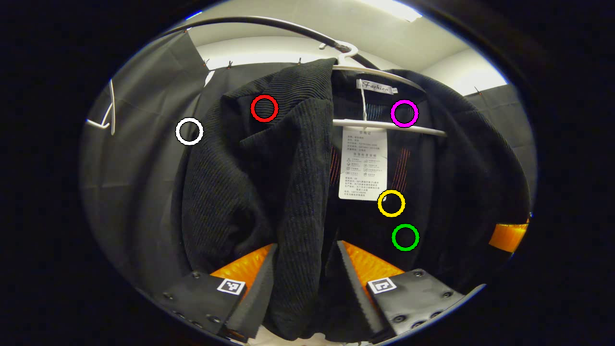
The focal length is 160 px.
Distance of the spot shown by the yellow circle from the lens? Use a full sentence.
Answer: The z-distance from the camera to the spot shown by the yellow circle is 13.8 centimetres.
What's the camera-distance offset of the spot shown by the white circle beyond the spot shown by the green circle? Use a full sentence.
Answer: Subtracting the depth of the spot shown by the green circle from that of the spot shown by the white circle gives 58.7 centimetres.
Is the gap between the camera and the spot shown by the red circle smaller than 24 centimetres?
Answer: yes
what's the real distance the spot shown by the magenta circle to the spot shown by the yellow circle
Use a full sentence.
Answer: A straight line from the spot shown by the magenta circle to the spot shown by the yellow circle would be 11.9 centimetres long.
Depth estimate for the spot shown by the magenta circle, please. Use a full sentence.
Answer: In this image, the depth of the spot shown by the magenta circle is roughly 14.1 centimetres.
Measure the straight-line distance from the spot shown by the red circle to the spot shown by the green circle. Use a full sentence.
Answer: The vector from the spot shown by the red circle to the spot shown by the green circle has a length of 21.0 centimetres.
